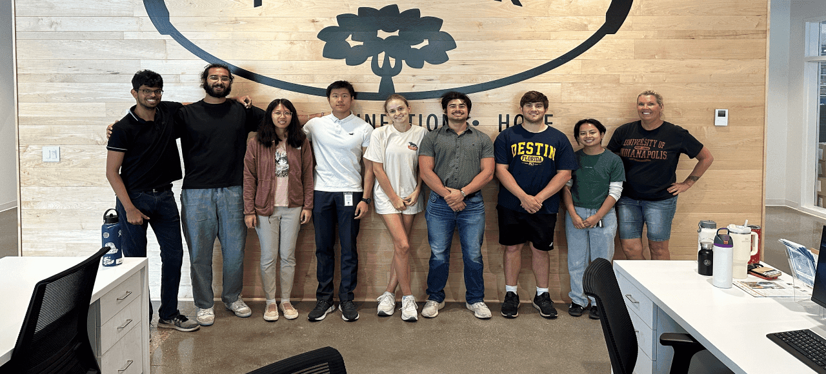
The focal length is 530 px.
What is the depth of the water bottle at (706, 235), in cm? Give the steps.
Opposite edges: (711, 220), (711, 247)
Physical size: about 13.2 cm
Apparent size = 247 - 220 = 27 px
Distance = focal length * physical size / apparent size = 530 * 13.2 / 27 = 259.1 cm
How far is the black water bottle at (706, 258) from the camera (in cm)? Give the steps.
Opposite edges: (705, 241), (705, 275)
Physical size: about 16.3 cm
Apparent size = 275 - 241 = 34 px
Distance = focal length * physical size / apparent size = 530 * 16.3 / 34 = 254.1 cm
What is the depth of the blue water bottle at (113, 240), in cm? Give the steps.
Opposite edges: (111, 208), (112, 266)
Physical size: about 29.5 cm
Apparent size = sqrt((112 - 111)^2 + (266 - 208)^2) = 58 px
Distance = focal length * physical size / apparent size = 530 * 29.5 / 58 = 269.6 cm
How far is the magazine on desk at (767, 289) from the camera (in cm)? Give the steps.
Opposite edges: (734, 285), (792, 285)
Physical size: about 25.4 cm
Apparent size = 792 - 734 = 58 px
Distance = focal length * physical size / apparent size = 530 * 25.4 / 58 = 232.1 cm
